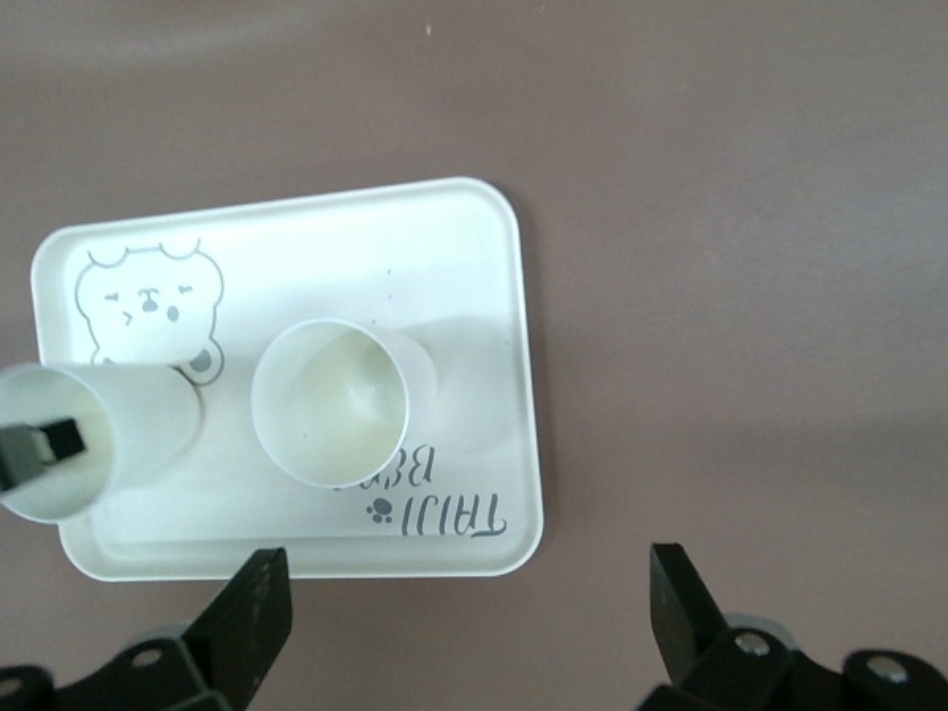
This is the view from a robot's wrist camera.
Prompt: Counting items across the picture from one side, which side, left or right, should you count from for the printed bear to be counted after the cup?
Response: Right.

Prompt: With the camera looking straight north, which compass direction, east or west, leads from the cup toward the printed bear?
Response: West.

